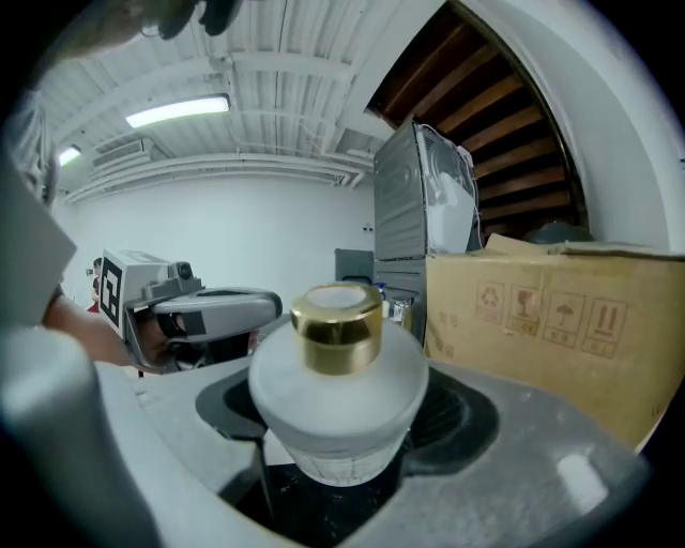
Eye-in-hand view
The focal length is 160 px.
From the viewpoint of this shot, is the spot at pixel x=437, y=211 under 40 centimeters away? no
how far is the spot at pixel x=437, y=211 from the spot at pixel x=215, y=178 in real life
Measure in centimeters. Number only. 298
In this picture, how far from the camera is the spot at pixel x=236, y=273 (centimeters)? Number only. 209
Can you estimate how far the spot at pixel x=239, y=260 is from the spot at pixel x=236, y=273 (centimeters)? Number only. 19
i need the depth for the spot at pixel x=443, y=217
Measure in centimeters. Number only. 68
